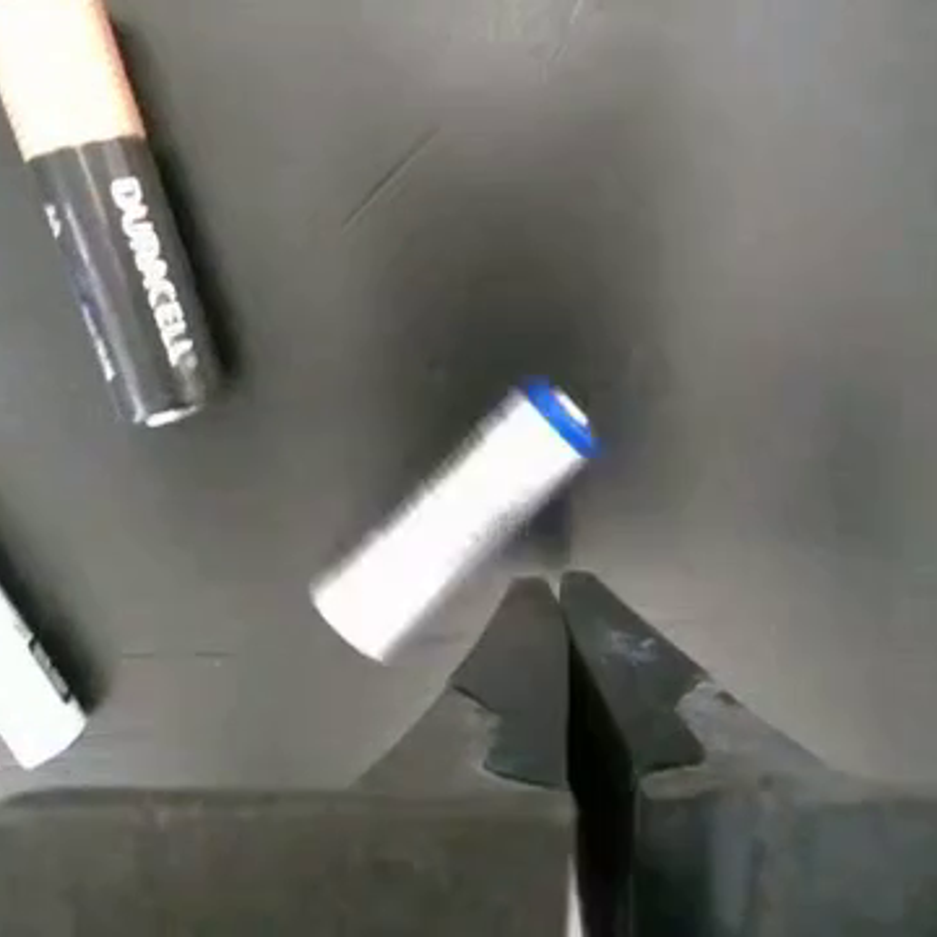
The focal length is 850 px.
### Suppose the silver battery seen at [451, 524] stays put and the Duracell battery seen at [110, 219] is blown toward it. Would the Duracell battery seen at [110, 219] drift to the right in the photo?
yes

### If pixels are streamed from the bottom row upward, does the Duracell battery seen at [110, 219] arrive after the silver battery seen at [451, 524]?
yes

### After a horizontal flip of the picture, would the Duracell battery seen at [110, 219] sit further to the left or right than the silver battery seen at [451, 524]?
right

### If the photo is rotated 90 degrees clockwise, which ends up farther right: the silver battery seen at [451, 524] or the Duracell battery seen at [110, 219]?
the Duracell battery

